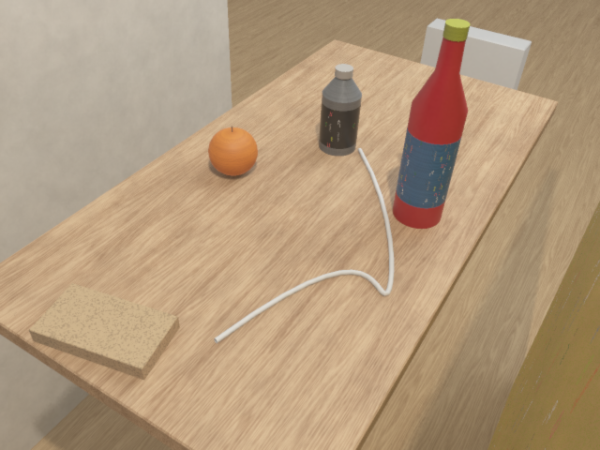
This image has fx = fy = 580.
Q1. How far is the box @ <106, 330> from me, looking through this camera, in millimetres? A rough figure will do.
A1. 680

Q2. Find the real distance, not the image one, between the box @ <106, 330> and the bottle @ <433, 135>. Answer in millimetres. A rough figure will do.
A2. 482

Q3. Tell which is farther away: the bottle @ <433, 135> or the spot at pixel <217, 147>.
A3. spot at pixel <217, 147>

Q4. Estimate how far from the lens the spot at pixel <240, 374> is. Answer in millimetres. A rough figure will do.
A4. 666

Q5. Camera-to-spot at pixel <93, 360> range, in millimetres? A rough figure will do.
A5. 668

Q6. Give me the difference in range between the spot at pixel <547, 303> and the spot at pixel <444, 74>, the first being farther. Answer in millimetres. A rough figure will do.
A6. 1244

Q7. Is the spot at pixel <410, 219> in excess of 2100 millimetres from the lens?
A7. no

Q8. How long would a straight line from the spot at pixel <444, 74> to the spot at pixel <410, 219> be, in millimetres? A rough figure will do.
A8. 227

